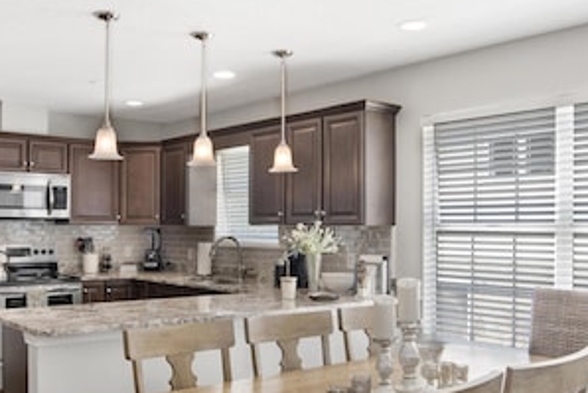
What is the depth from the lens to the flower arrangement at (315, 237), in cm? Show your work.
Edge pixels: (284, 238), (339, 237)
True size across the line of sight ≈ 37.7 cm
Size in pixels = √((339 - 284)² + (238 - 237)²) = 55 px
Focal length ≈ 680 px
Distance = focal length · true size / size in pixels = 680 · 37.7 / 55 = 466.1 cm
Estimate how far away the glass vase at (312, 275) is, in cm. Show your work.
Edge pixels: (313, 252), (315, 293)
True size across the line of sight ≈ 28.4 cm
Size in pixels = √((315 - 313)² + (293 - 252)²) = 41 px
Distance = focal length · true size / size in pixels = 680 · 28.4 / 41 = 471.0 cm
